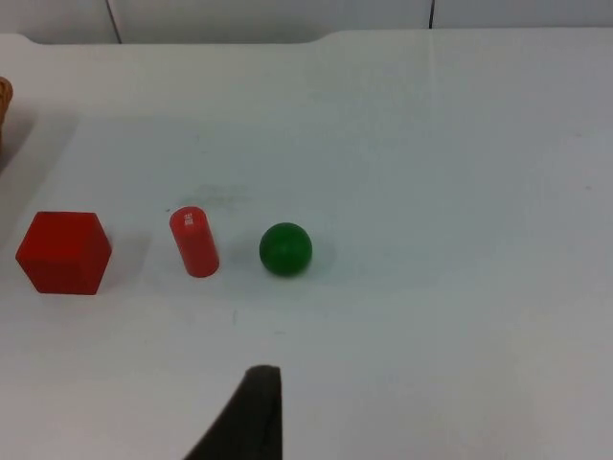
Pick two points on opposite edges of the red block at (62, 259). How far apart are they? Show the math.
Physical size ≈ 6.6 cm
Edge pixels: (61, 293), (65, 212)
Size in pixels = √((65 - 61)² + (293 - 212)²) = 81 px
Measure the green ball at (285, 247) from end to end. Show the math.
Physical size ≈ 4.4 cm
Edge pixels: (285, 222), (285, 276)
Size in pixels = 276 - 222 = 54 px
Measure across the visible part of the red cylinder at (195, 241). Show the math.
Physical size ≈ 2.7 cm
Edge pixels: (178, 247), (212, 236)
Size in pixels = √((212 - 178)² + (247 - 236)²) = 36 px
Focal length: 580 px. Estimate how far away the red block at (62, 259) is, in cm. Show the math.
Depth = focal length × physical size / size in pixels = 580 × 6.6 / 81 = 47.3 cm
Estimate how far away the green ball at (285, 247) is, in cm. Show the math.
Depth = focal length × physical size / size in pixels = 580 × 4.4 / 54 = 47.3 cm
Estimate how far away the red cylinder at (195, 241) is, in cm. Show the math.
Depth = focal length × physical size / size in pixels = 580 × 2.7 / 36 = 43.5 cm
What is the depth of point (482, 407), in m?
0.402
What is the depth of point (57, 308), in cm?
47.4
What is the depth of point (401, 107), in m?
0.621
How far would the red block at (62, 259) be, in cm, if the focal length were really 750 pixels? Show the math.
Depth = focal length × physical size / size in pixels = 750 × 6.6 / 81 = 61.1 cm
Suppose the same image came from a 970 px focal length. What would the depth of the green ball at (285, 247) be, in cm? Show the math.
Depth = focal length × physical size / size in pixels = 970 × 4.4 / 54 = 79.0 cm
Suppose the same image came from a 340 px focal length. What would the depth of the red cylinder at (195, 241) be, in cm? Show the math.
Depth = focal length × physical size / size in pixels = 340 × 2.7 / 36 = 25.5 cm
